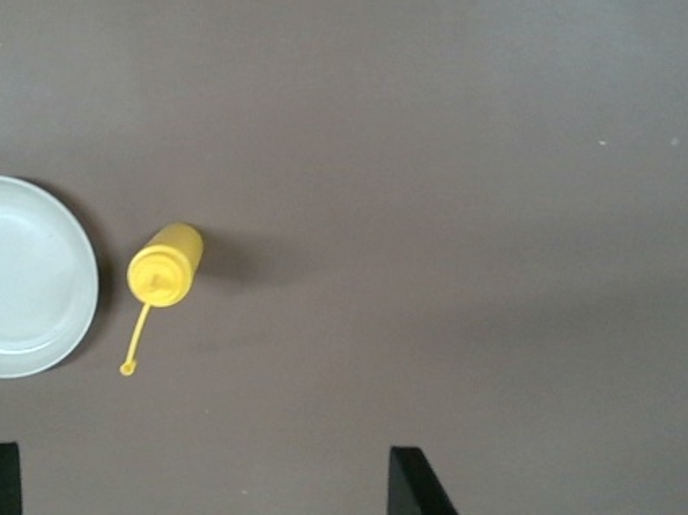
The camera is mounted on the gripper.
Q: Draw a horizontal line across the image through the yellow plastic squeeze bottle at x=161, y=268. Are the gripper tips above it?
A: No.
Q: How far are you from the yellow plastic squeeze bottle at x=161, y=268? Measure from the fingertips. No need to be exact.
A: 304 mm, roughly.
